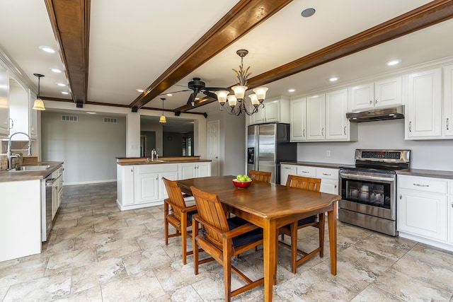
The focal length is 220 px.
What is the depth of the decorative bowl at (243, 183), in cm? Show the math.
Opposite edges: (232, 182), (250, 184)
Actual size ≈ 20.8 cm
Apparent size = √((250 - 232)² + (184 - 182)²) = 18 px
Distance from the camera = focal length · actual size / apparent size = 220 · 20.8 / 18 = 254.2 cm
